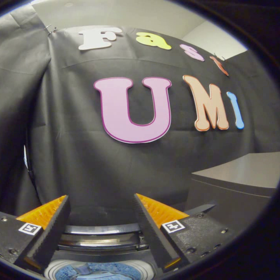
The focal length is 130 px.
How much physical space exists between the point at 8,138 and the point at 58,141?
0.598 ft

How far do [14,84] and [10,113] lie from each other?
0.13m

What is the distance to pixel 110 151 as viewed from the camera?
0.44 metres

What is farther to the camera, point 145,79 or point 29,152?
point 145,79

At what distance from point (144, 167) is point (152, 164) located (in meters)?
0.03

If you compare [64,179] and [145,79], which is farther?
[145,79]

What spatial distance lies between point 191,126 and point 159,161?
21.9 centimetres

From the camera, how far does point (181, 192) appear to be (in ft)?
1.60

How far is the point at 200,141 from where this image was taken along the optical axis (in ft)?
1.71

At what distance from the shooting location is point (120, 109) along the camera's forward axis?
45.6 cm

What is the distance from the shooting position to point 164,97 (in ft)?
1.60

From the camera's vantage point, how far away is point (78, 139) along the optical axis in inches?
16.19

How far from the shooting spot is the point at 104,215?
1.314ft

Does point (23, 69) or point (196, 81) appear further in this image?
point (196, 81)

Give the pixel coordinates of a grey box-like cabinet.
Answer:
(241,175)

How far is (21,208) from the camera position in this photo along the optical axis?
0.674 ft

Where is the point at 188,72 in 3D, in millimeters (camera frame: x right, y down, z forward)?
(294, -404, 559)

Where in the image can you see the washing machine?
[101, 241]

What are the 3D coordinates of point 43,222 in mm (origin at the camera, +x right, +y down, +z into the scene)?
(-66, 73, 54)
